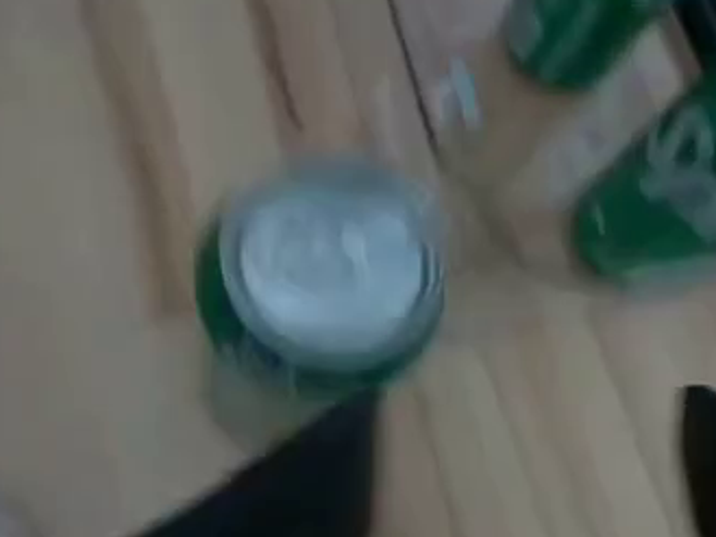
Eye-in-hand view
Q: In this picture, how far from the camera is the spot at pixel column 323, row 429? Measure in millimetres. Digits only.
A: 89
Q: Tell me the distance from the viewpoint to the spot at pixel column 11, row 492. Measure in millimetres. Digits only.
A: 252
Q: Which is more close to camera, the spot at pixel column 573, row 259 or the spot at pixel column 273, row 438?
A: spot at pixel column 273, row 438
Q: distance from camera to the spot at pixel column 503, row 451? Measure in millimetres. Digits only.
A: 287
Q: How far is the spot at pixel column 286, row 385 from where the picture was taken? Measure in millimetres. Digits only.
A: 174
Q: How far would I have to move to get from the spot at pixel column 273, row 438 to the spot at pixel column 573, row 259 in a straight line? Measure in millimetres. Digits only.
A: 160
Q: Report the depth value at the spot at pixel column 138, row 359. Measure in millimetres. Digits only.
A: 276
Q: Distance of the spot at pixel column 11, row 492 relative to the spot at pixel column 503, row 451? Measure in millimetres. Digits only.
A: 181
